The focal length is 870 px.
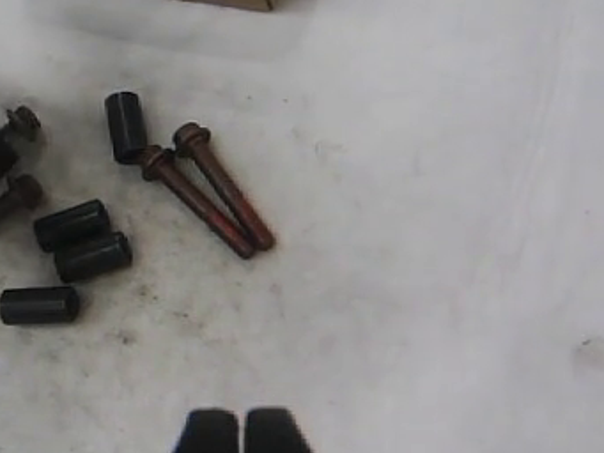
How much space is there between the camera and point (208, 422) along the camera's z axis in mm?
110

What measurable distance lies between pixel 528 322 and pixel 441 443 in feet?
0.209

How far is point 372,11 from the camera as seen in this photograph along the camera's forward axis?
44.4cm

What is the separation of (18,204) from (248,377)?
149 mm

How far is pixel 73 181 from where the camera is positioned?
0.440m

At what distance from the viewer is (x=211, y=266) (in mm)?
413

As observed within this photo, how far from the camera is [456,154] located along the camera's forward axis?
41.2 cm

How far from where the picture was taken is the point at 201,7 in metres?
0.462

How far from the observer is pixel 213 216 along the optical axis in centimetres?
41.1

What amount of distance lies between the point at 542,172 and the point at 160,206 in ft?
0.595

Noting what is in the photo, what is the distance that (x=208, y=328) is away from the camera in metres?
0.404

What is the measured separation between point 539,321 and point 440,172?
0.266 ft

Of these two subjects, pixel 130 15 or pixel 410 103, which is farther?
pixel 130 15

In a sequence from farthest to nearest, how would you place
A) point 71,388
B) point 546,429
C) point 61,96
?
point 61,96, point 71,388, point 546,429

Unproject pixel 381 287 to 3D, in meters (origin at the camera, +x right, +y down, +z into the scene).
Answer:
(0.036, 0.028, 0.397)

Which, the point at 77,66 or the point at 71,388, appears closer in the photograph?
the point at 71,388

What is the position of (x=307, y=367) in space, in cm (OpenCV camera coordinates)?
(0.2, 6.3, 39.1)

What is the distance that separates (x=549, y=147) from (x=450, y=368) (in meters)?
0.112

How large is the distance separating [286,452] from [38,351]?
338mm

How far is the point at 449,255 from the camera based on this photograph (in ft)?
1.303

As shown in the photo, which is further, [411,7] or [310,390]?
[411,7]

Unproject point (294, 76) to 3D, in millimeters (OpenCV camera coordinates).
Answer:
(-4, -76, 439)

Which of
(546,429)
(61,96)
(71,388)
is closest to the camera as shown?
(546,429)
